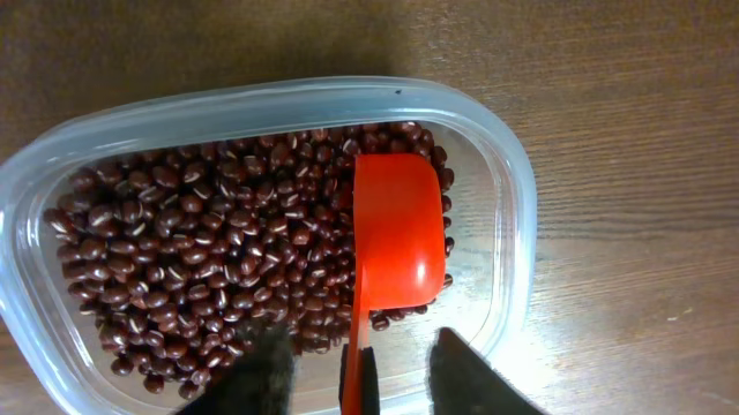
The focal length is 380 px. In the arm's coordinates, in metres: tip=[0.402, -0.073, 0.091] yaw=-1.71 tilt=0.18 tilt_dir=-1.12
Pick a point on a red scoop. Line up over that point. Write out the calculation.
Red scoop: pixel (397, 235)
Going straight down, the gripper lands at: (337, 212)
Error right in the image ≈ 0.014 m
Error up in the image ≈ 0.017 m (measured in the arm's xy plane; from this camera angle, the point appears below the landing spot)
Image right, in the arm's axes = (cos(yaw), sin(yaw)) = (cos(-1.71), sin(-1.71)) = (-0.139, -0.990)
Image up, in the arm's axes = (-sin(yaw), cos(yaw)) = (0.990, -0.139)
Move = error right × image right + error up × image up = 0.014 × (-0.139, -0.990) + 0.017 × (0.990, -0.139) = (0.015, -0.016) m
New position = tip + move = (0.402, -0.073) + (0.015, -0.016) = (0.417, -0.089) m
Length of the move = √(0.015² + (-0.016)²) = 0.022 m
Lined up before the move (within 0.02 m)? 0.022 ≥ 0.02, so no
